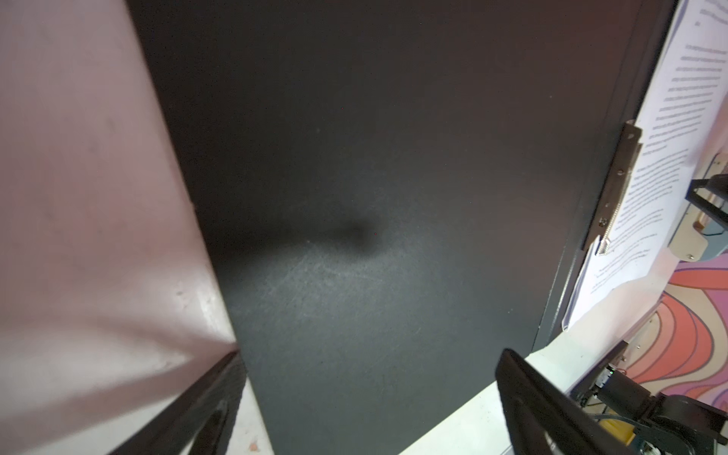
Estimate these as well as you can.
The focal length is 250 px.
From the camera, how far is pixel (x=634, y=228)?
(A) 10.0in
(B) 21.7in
(A) 10.0in
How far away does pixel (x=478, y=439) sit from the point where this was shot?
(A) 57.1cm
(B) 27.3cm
(B) 27.3cm
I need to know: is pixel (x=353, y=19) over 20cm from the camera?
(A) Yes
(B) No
(B) No
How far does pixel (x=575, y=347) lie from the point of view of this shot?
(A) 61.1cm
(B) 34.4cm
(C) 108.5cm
(B) 34.4cm
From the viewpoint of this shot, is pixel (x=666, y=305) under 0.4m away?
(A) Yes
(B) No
(B) No
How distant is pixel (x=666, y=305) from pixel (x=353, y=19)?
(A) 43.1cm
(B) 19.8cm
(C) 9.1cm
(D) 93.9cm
(D) 93.9cm
